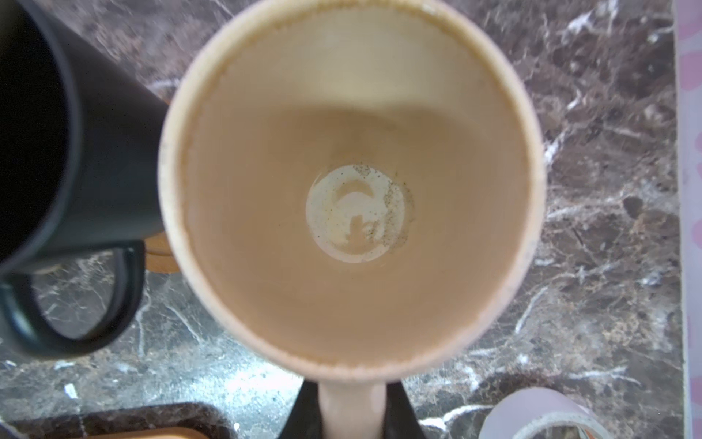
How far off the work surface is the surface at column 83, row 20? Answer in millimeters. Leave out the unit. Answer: 0
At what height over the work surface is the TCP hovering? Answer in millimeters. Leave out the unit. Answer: 90
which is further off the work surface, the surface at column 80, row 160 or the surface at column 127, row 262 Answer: surface at column 80, row 160
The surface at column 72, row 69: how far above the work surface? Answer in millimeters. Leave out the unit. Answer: 110
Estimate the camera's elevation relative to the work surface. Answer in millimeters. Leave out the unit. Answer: 183
